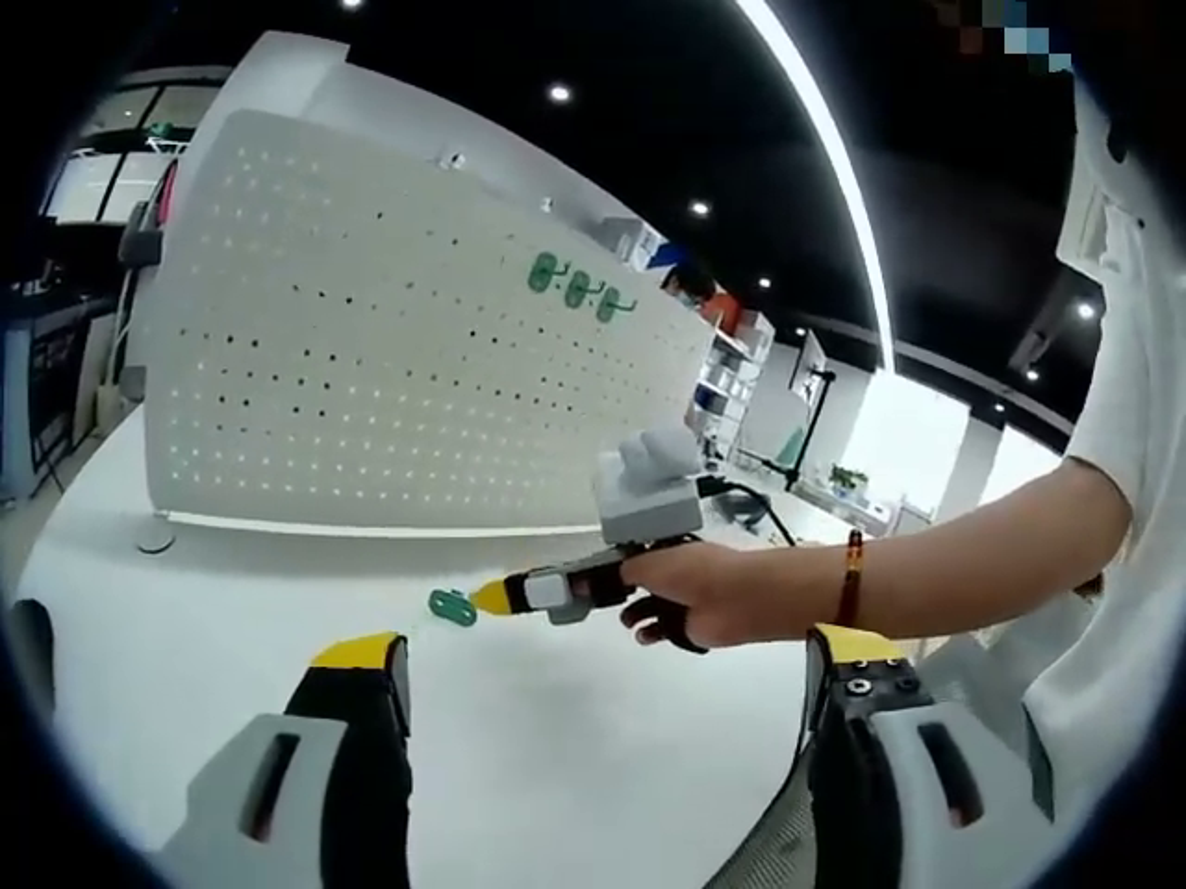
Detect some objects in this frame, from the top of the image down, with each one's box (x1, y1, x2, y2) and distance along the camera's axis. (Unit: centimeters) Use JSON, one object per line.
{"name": "white pegboard", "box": [146, 111, 712, 533], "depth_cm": 27.8}
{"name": "green pegboard hook", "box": [528, 252, 558, 293], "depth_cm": 37.9}
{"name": "green pegboard hook", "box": [563, 270, 591, 309], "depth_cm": 41.5}
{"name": "green pegboard hook", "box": [597, 287, 637, 324], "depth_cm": 45.3}
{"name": "green potted plant", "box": [828, 465, 869, 498], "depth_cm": 339.9}
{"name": "beaded bracelet", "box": [834, 530, 864, 628], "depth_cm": 17.5}
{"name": "green pegboard hook", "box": [428, 589, 478, 628], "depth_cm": 29.9}

